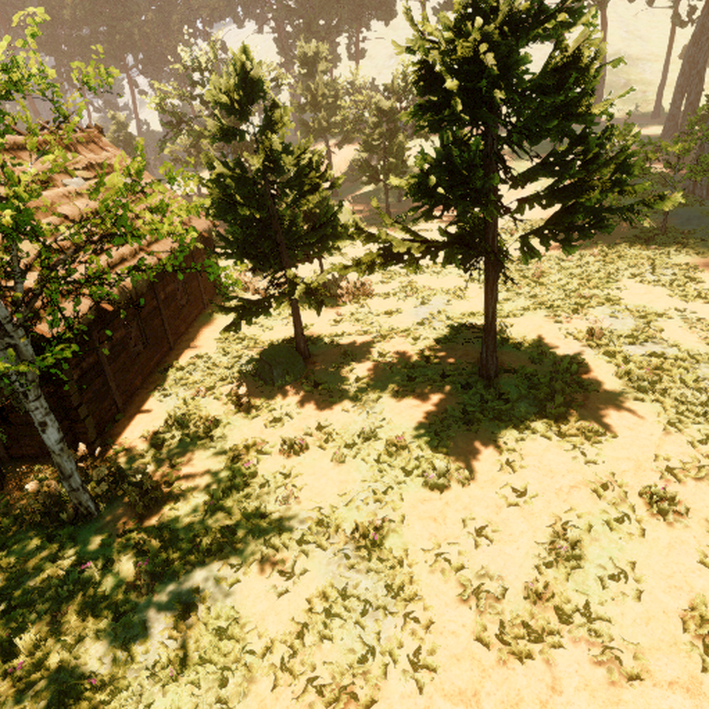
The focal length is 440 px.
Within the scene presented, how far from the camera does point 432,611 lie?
7.94 metres

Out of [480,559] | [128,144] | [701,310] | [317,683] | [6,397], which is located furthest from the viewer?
[128,144]

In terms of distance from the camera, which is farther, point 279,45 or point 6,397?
point 279,45

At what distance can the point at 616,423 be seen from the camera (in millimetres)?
10780

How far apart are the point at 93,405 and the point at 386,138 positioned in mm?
27537

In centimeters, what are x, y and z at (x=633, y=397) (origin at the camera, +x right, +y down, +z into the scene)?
(695, 103, 1126)

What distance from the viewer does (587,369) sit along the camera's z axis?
41.1ft

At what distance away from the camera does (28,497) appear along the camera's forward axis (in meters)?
9.70

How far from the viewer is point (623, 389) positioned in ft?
38.3

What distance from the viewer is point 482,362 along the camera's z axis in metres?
12.5

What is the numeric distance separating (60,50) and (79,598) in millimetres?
72076

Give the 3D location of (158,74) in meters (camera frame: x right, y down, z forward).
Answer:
(-26.73, -38.36, 57.71)

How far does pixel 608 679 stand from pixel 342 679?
3.88 metres

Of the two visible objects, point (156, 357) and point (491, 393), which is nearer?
point (491, 393)

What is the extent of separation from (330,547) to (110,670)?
4052 mm

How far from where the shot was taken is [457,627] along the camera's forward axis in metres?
7.67

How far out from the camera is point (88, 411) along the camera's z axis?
12046 mm

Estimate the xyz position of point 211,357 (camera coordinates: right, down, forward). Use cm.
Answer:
(-520, 5, 1611)

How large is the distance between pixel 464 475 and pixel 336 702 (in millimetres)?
4760

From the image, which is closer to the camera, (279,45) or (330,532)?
(330,532)

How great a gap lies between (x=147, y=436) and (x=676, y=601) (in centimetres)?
1205

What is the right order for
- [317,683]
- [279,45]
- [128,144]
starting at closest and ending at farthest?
1. [317,683]
2. [128,144]
3. [279,45]

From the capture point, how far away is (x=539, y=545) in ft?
28.0
